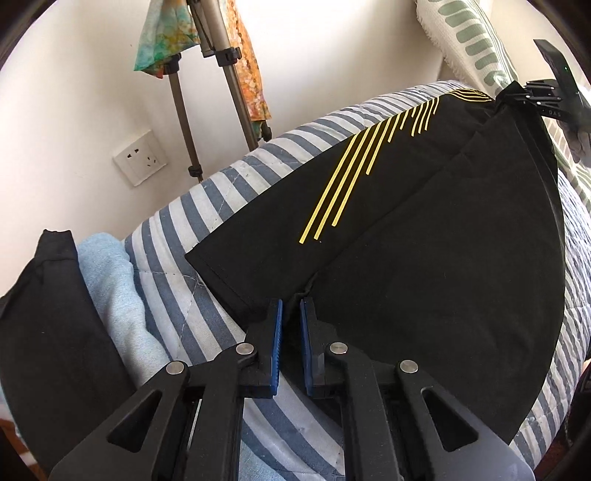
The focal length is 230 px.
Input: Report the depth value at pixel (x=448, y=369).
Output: 8.9 cm
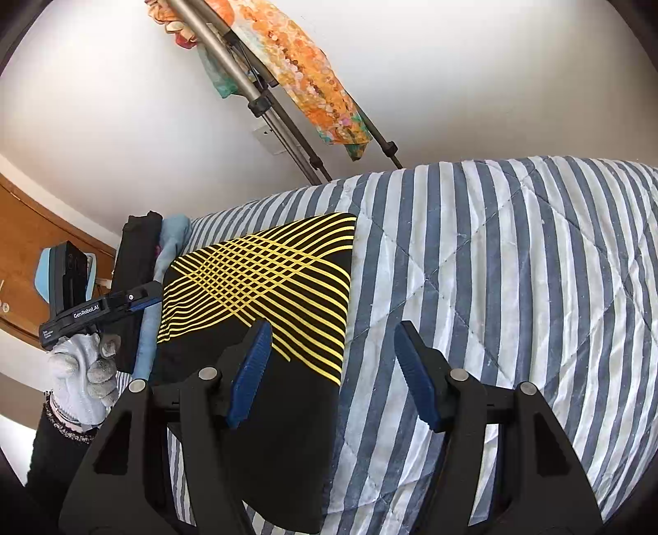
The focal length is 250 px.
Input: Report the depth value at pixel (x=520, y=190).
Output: 13.5 cm
